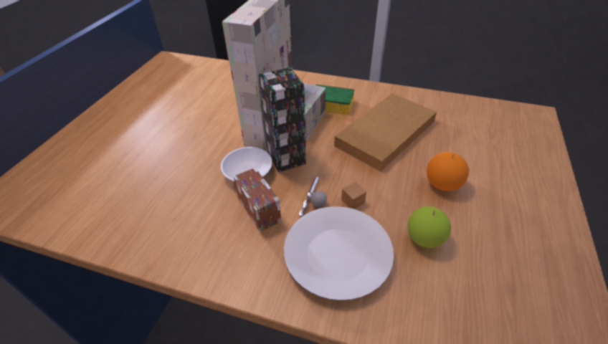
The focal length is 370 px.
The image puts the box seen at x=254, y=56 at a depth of 67.4 centimetres.
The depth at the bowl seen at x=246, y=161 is 80.9 centimetres.
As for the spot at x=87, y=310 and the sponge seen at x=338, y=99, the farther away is the spot at x=87, y=310.
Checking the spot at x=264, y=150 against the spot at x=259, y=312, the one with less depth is the spot at x=259, y=312.
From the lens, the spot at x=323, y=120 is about 92.2 centimetres away.
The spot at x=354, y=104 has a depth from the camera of 96.9 centimetres.
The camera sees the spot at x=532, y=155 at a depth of 81.4 centimetres.
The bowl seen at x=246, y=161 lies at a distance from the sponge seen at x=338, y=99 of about 29.2 centimetres.
